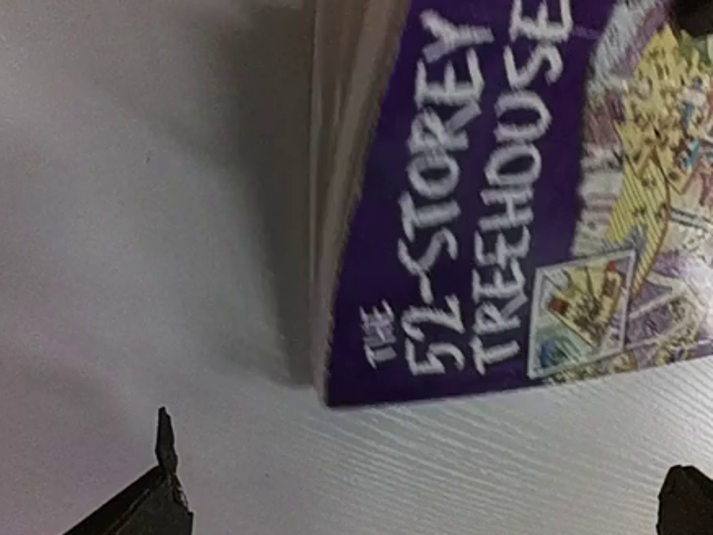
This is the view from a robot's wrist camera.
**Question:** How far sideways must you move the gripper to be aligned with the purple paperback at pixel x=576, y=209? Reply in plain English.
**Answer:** Close to 0.040 m right.

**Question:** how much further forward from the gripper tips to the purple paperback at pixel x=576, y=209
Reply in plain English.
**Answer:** It's 0.074 m.

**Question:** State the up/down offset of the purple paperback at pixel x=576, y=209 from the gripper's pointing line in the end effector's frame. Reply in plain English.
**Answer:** Roughly 0.027 m up.

